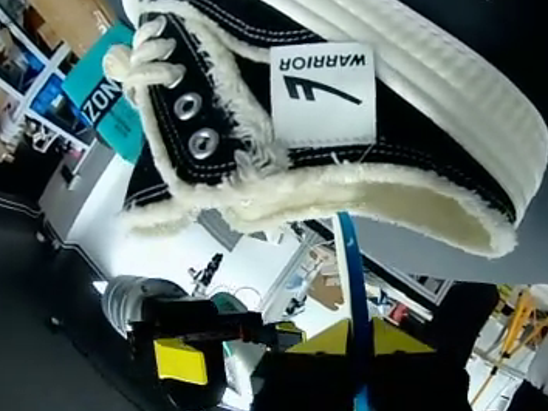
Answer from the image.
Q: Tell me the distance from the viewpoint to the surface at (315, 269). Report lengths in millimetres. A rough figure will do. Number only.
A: 1494
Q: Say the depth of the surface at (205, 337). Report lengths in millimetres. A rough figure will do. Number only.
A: 277
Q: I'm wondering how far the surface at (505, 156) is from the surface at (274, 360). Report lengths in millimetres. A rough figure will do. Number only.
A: 100
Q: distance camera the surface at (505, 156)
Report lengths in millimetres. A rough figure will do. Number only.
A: 91
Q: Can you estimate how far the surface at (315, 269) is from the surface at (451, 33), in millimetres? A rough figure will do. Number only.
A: 1453
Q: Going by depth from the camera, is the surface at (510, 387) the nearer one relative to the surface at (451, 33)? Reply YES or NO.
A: NO
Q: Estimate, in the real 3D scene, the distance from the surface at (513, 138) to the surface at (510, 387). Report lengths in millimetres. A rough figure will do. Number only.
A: 3817
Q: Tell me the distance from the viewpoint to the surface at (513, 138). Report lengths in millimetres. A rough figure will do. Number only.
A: 90
